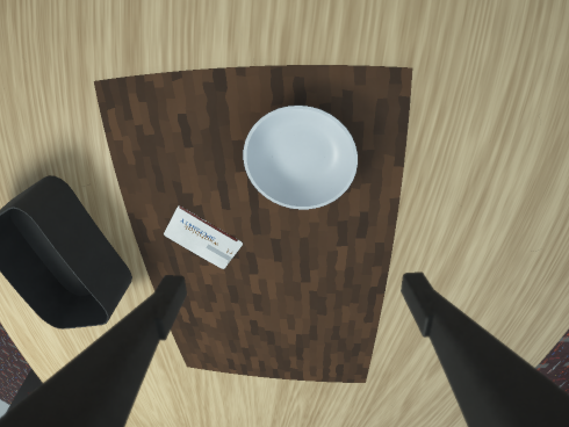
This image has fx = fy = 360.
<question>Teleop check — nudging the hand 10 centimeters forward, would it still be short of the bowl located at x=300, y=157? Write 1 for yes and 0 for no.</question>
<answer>1</answer>
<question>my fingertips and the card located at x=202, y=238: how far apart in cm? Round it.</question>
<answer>It measures 32 centimeters.</answer>
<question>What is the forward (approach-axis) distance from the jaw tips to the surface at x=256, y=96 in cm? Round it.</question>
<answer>Roughly 24 centimeters.</answer>
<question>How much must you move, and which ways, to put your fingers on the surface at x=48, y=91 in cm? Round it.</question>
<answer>About 28 centimeters to the left, 8 centimeters up and 26 centimeters forward.</answer>
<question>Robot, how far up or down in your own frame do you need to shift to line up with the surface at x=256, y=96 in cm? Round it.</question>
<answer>5 centimeters up.</answer>
